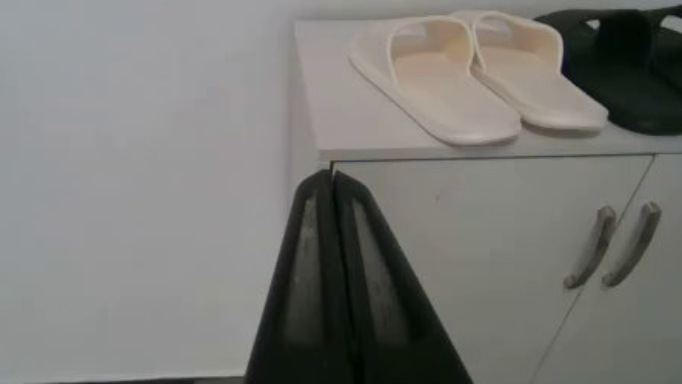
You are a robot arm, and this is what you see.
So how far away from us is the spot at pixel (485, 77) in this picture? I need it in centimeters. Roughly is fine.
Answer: 36 centimeters from the camera.
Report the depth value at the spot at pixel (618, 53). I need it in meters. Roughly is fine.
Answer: Depth: 0.41 meters.
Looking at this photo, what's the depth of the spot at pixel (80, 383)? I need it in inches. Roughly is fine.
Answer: Depth: 29 inches.
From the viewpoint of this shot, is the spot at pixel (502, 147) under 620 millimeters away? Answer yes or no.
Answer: Yes.
